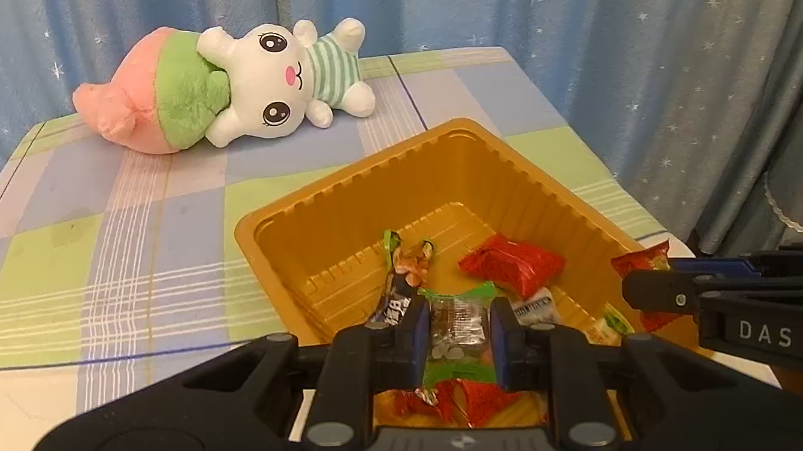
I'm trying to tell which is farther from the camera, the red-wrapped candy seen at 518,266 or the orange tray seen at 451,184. the orange tray
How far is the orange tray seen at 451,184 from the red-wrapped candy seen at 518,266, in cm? 11.2cm
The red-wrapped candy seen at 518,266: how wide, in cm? 3.5cm
